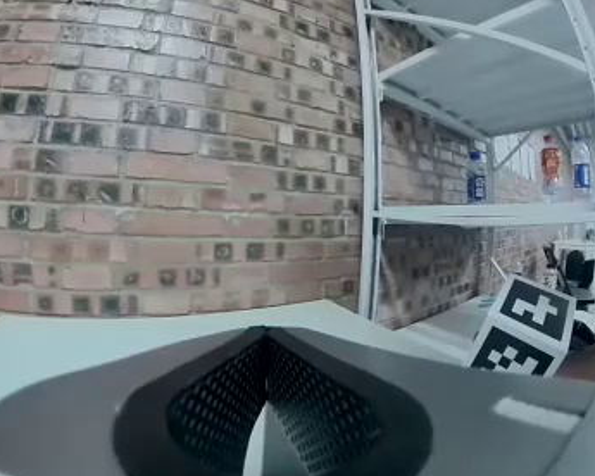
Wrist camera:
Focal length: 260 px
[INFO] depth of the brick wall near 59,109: 37.6 centimeters
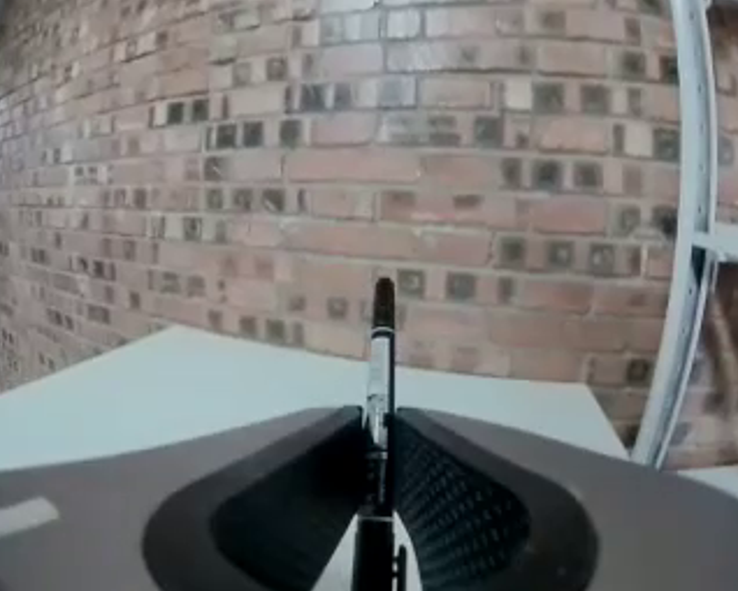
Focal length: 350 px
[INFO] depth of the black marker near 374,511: 11.0 centimeters
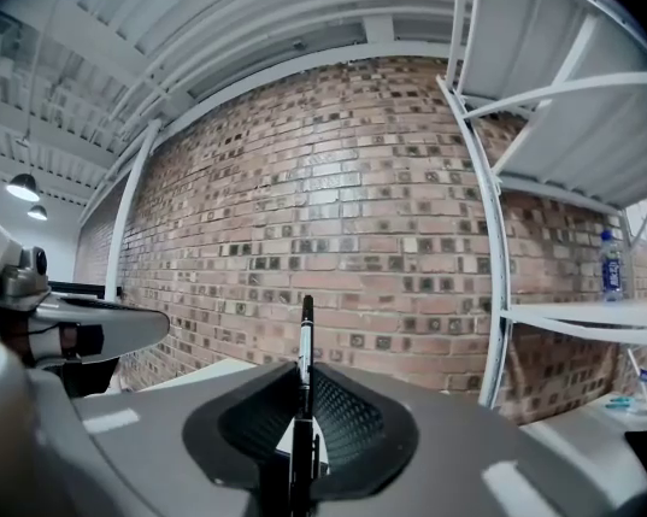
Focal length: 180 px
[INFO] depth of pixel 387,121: 67.8 centimeters
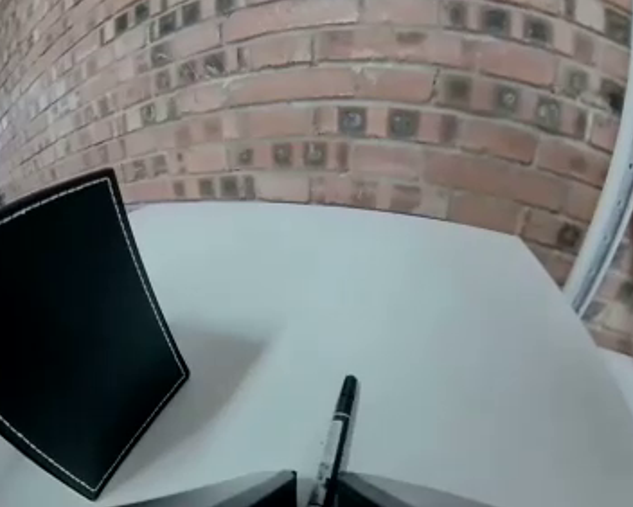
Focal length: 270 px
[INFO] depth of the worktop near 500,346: 18.6 centimeters
